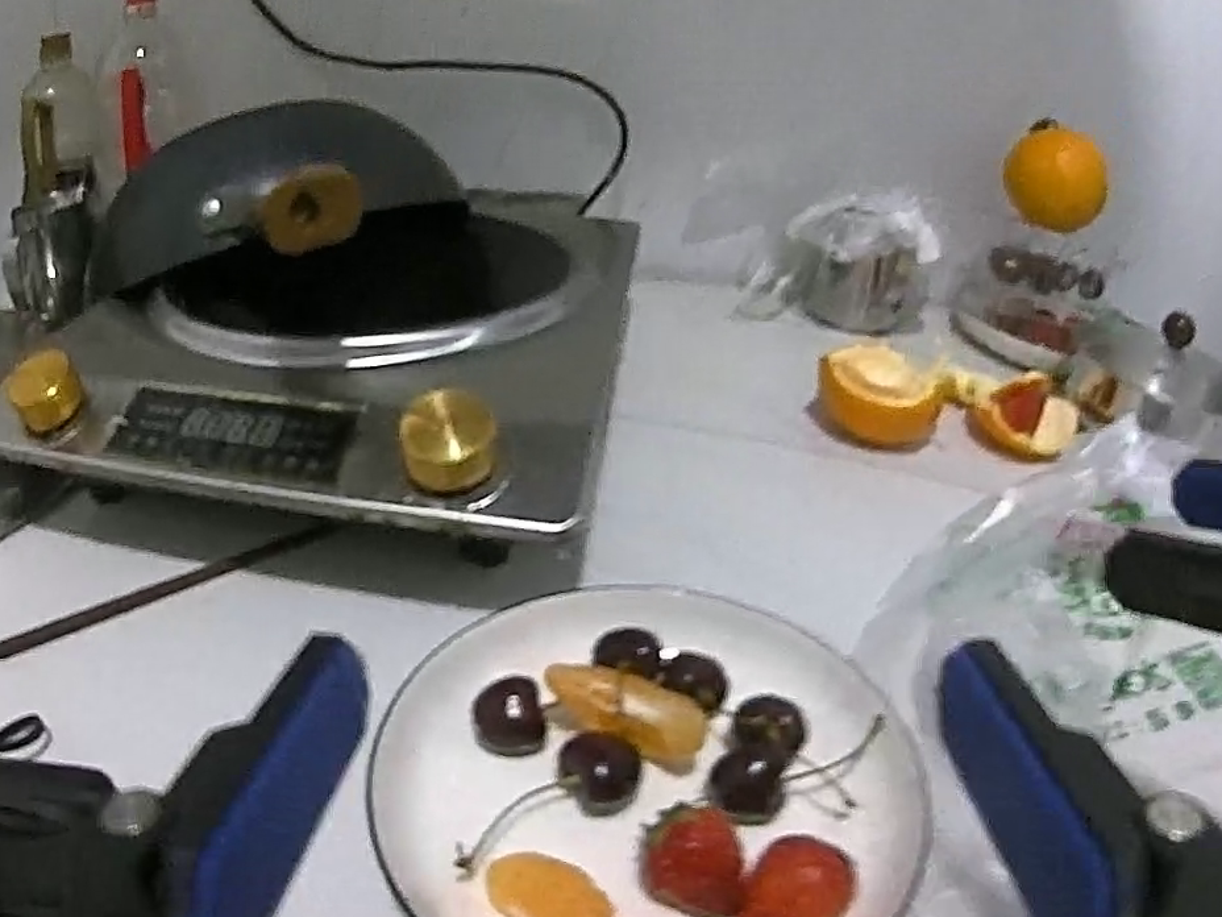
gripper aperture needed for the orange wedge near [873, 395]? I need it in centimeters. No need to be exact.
about 8 cm
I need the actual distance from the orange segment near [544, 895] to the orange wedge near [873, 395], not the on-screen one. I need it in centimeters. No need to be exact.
about 36 cm
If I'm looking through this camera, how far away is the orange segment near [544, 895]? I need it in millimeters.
about 212 mm
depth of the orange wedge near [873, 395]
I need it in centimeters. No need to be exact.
about 49 cm
